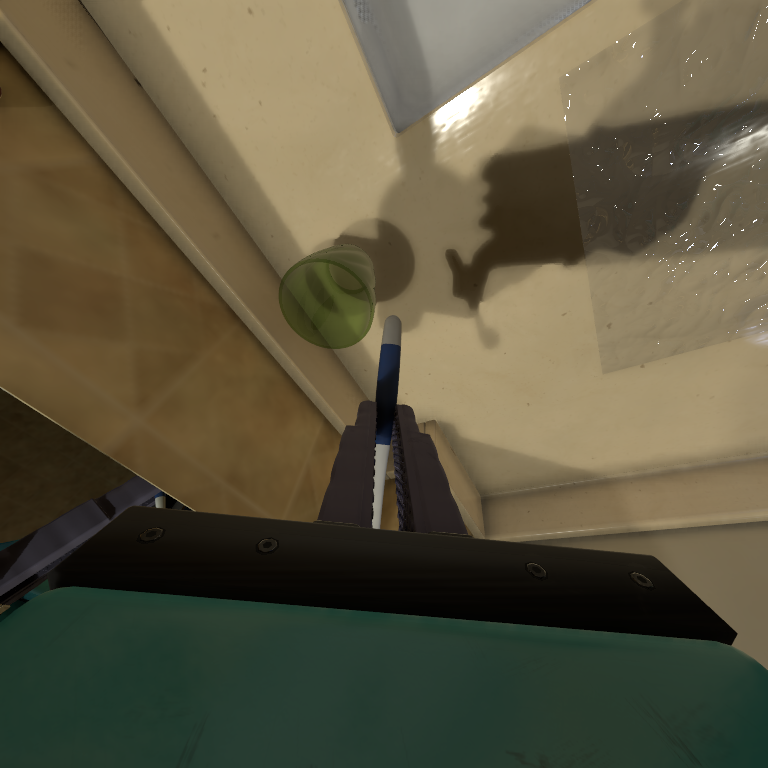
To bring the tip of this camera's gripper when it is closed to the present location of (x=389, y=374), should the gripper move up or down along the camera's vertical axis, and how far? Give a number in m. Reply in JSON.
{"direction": "up", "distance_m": 0.030}

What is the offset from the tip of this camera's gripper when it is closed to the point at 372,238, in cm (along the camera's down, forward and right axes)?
(-17.6, 11.4, -1.2)

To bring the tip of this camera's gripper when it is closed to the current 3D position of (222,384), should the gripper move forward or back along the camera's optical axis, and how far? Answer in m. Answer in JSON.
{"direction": "forward", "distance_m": 0.062}

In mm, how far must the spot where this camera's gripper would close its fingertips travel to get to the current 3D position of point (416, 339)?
205

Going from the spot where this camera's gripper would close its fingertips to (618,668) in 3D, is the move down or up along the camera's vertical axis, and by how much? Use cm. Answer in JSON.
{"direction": "down", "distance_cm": 2.2}

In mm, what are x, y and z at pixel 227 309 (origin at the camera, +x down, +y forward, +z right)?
(-72, 299, -152)

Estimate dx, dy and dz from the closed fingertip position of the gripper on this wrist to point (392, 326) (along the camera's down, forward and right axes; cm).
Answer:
(-6.5, 1.5, 0.6)

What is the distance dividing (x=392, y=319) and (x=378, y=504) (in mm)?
127

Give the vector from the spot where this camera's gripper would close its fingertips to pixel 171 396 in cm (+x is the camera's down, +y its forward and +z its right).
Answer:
(-1.5, 2.1, -15.8)

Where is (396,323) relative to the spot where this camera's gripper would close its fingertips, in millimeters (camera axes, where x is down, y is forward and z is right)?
(-68, 16, 9)

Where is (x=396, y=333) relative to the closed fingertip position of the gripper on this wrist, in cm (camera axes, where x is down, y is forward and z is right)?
(-6.0, 1.4, 0.9)

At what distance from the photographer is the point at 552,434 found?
46.5 centimetres

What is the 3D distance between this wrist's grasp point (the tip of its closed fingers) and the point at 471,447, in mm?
343

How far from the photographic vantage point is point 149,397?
0.21 metres

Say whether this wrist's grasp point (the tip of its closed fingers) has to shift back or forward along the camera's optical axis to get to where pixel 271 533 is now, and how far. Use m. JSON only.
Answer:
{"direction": "back", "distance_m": 0.138}

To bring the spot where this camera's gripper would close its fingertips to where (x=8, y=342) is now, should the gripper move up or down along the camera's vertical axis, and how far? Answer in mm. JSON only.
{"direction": "up", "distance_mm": 46}

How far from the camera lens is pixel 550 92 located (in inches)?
9.30

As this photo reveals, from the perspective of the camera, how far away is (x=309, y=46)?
0.24m
